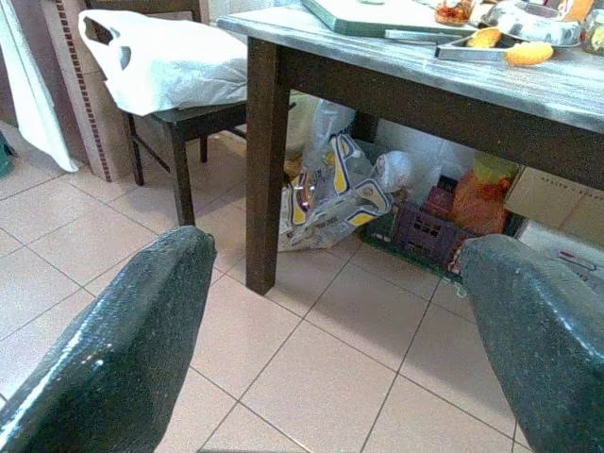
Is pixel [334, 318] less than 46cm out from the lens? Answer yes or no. No.
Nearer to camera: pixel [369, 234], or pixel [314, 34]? Pixel [314, 34].
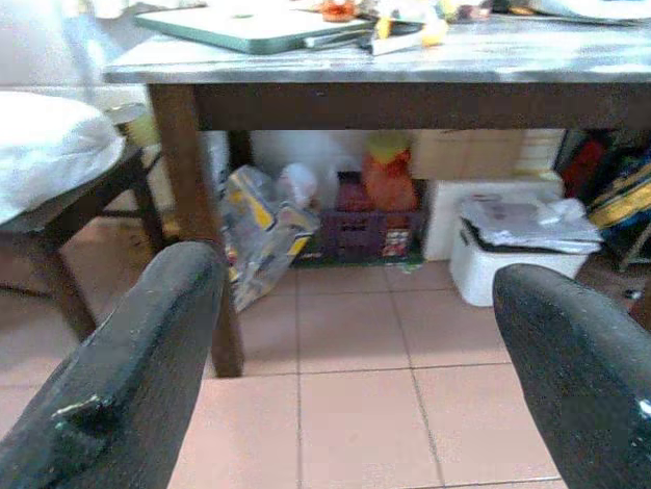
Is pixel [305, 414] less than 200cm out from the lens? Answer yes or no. Yes.
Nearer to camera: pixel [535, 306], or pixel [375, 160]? Pixel [535, 306].
